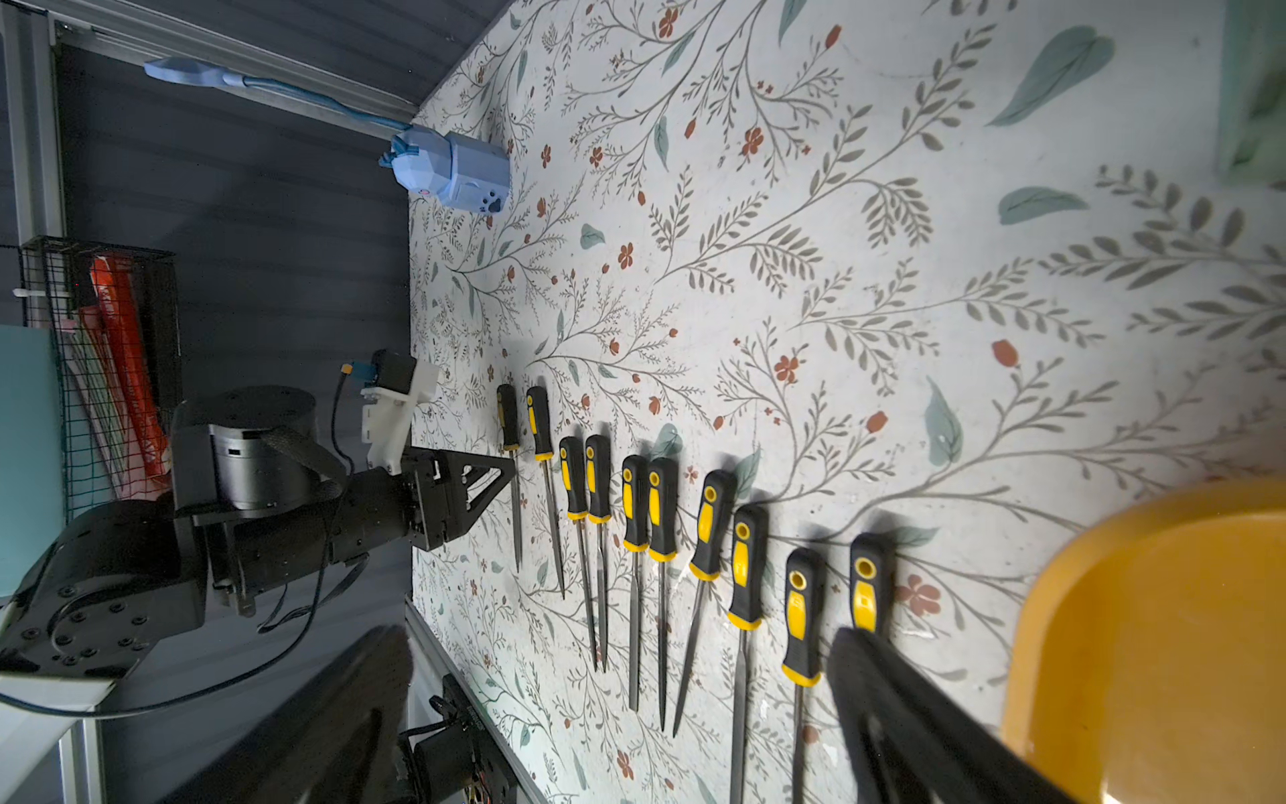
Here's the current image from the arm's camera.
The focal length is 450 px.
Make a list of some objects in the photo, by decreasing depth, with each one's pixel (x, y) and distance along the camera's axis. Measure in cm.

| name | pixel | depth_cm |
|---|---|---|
| red plastic package | [110, 275] | 42.1 |
| black yellow handled file | [536, 398] | 40.4 |
| black yellow handled file | [571, 453] | 36.2 |
| black yellow handled file | [597, 450] | 33.5 |
| black yellow handled file | [635, 486] | 30.1 |
| black yellow handled file | [663, 472] | 28.2 |
| black yellow handled file | [719, 486] | 25.0 |
| black yellow handled file | [750, 526] | 23.5 |
| black yellow handled file | [805, 567] | 21.0 |
| black yellow handled file | [872, 556] | 18.8 |

